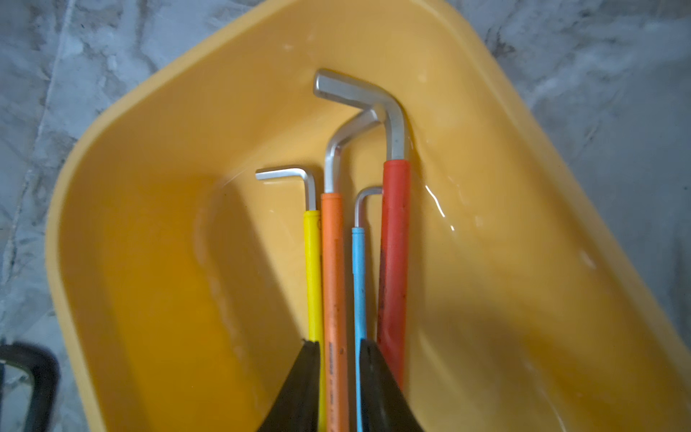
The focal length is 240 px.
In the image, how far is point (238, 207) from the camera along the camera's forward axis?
0.463 ft

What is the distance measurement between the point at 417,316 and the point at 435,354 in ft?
0.06

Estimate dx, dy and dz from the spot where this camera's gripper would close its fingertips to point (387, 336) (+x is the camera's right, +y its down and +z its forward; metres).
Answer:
(0.022, 0.003, 0.020)

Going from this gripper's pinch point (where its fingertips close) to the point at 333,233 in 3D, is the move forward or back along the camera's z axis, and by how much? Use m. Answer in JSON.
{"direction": "forward", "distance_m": 0.023}

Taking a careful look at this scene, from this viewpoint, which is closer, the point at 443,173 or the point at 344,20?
the point at 344,20

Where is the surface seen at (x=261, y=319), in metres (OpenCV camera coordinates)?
(-0.043, 0.054, 0.134)

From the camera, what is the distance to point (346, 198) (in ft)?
0.44

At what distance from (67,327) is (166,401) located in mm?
39

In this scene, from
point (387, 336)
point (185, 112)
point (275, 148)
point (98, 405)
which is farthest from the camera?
point (275, 148)

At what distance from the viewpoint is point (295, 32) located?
88mm

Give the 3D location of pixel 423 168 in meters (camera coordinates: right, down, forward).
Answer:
(0.044, -0.023, 0.130)

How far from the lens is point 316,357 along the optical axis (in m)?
0.09

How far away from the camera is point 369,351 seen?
8.6cm

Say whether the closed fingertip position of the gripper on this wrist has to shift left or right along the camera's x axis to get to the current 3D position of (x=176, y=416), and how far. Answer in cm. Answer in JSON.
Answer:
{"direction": "left", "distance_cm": 6.0}

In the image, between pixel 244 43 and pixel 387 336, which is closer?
pixel 244 43

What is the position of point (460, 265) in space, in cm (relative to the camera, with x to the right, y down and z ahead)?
(6.2, 2.5, 12.5)

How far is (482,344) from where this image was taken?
0.12m

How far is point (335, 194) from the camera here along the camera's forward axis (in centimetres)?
12.1

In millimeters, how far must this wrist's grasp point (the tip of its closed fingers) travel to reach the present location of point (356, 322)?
29

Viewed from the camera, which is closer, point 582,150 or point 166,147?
point 166,147

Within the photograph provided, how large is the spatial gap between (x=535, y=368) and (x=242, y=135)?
0.579 ft

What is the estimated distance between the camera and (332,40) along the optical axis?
97 millimetres

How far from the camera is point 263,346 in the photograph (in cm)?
13.2

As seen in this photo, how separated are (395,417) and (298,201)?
0.10 meters

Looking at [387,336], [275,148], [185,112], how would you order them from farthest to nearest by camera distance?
[275,148], [387,336], [185,112]

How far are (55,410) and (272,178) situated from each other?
196mm

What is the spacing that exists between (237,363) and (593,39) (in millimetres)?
248
